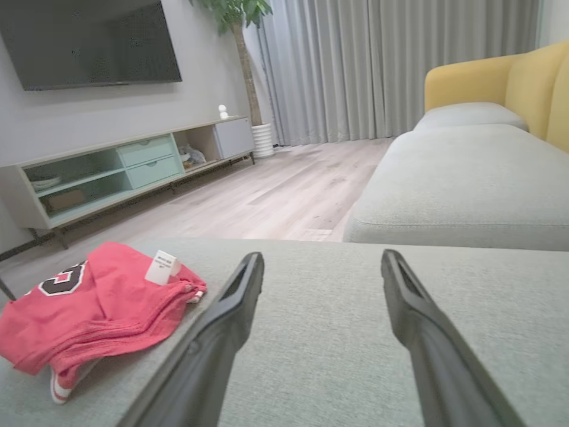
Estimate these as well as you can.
- Report the depth value at pixel column 512, row 39. [cm] No need to be exact. Write numbers in words.
- two hundred fifty-seven centimetres
- If you measured from the camera, would pixel column 143, row 209 or pixel column 310, row 34 be closer?
- pixel column 143, row 209
- Say the depth of pixel column 371, row 146. [cm] No need to be exact. Write numbers in words.
- three hundred six centimetres
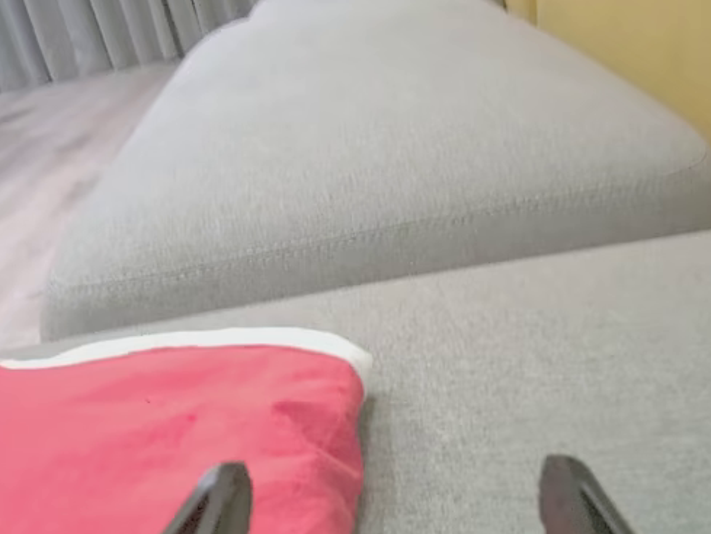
- Report the depth value at pixel column 162, row 227. [cm] No need to be exact. Write numbers in words.
- fifty-seven centimetres
- If you measured from the camera, would pixel column 285, row 473 or pixel column 511, row 348 be closer?
- pixel column 285, row 473
- Say the depth of pixel column 659, row 35. [cm] No need to be exact. Write numbers in words.
- seventy-seven centimetres
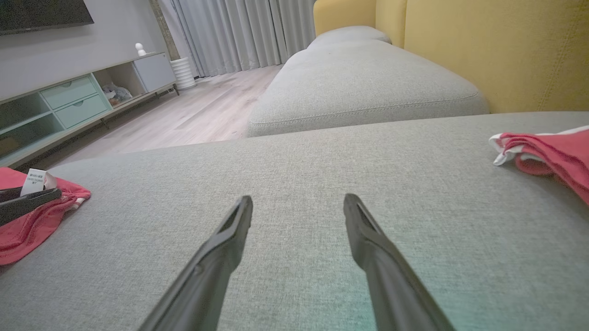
- Report the depth value at pixel column 65, row 152. [cm] No need to be exact. Write numbers in words.
- one hundred seventy-five centimetres
- If you measured from the camera, would pixel column 59, row 93 or pixel column 263, row 134 be closer?
- pixel column 263, row 134
- Say the depth of pixel column 112, row 120. [cm] No need to be exact. Write numbers in words.
- two hundred twenty-nine centimetres
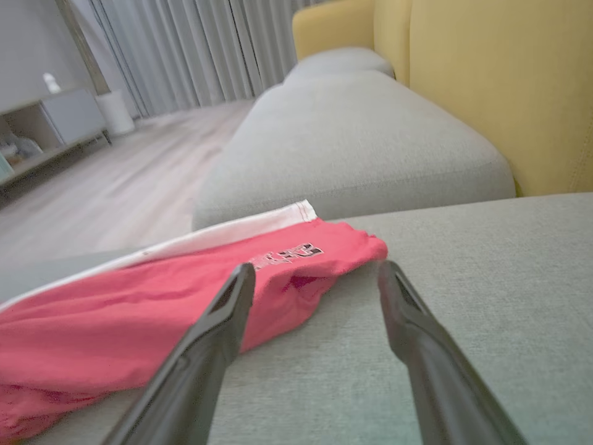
- Report the depth value at pixel column 15, row 171. [cm] No need to be exact. Write numbers in words.
- one hundred ninety-two centimetres
- If you measured from the camera, would pixel column 442, row 223 or pixel column 240, row 178 be closer?
- pixel column 442, row 223
- Say the depth of pixel column 98, row 24. [cm] No need to be exact. Write numbers in words.
- three hundred twenty-one centimetres
